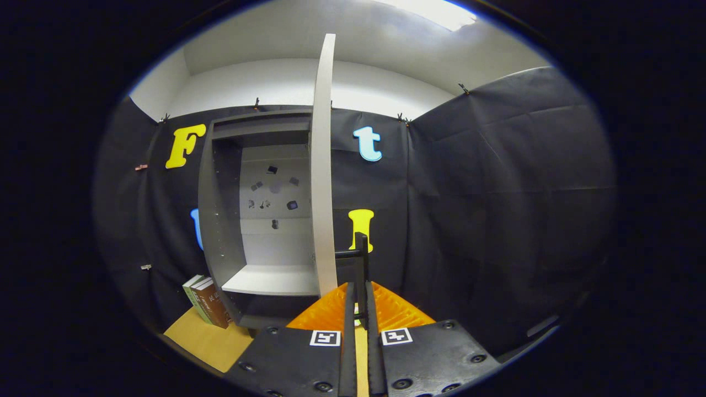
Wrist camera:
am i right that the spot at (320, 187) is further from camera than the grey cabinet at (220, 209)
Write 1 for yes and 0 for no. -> 0
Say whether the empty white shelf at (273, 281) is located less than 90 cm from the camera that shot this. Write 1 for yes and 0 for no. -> 1
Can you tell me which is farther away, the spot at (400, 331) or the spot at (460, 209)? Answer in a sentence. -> It's the spot at (460, 209).
